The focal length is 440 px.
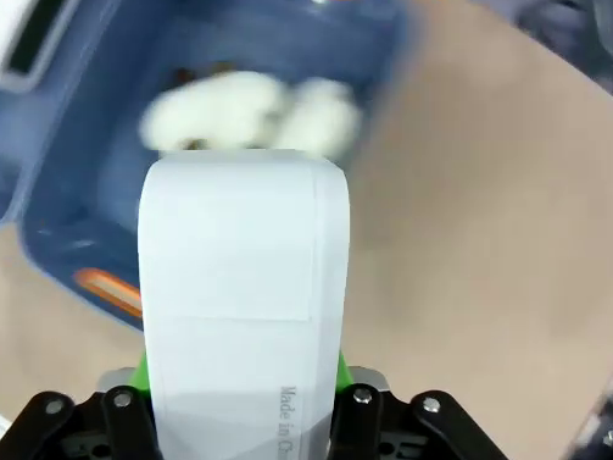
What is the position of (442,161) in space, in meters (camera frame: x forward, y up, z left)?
(0.357, 0.057, -0.115)

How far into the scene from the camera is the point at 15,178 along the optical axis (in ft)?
1.215

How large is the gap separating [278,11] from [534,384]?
41.4cm

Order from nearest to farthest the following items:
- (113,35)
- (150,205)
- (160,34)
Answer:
1. (150,205)
2. (113,35)
3. (160,34)

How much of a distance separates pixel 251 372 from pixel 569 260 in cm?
37.0

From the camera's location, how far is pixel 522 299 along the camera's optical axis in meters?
0.364

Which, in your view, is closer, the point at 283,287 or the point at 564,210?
the point at 283,287

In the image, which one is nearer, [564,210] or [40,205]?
[40,205]

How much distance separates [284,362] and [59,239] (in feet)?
1.002

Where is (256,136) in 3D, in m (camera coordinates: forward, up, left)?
(0.295, 0.064, 0.034)

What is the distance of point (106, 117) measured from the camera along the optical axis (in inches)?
13.34

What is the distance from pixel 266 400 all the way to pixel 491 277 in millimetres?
319

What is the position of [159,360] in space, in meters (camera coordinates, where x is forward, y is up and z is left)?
(0.092, -0.029, 0.033)

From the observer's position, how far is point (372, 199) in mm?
362

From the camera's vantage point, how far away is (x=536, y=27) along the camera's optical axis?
3.454 ft

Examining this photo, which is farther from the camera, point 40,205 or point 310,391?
point 40,205

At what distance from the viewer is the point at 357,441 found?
0.088 meters

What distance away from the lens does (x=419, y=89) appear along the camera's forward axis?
351 mm

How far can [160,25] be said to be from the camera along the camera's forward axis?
0.337 metres

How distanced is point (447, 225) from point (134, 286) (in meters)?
0.262

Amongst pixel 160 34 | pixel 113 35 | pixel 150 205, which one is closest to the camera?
pixel 150 205

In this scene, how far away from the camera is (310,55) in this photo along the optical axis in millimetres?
349

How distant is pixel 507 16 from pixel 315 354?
1338mm
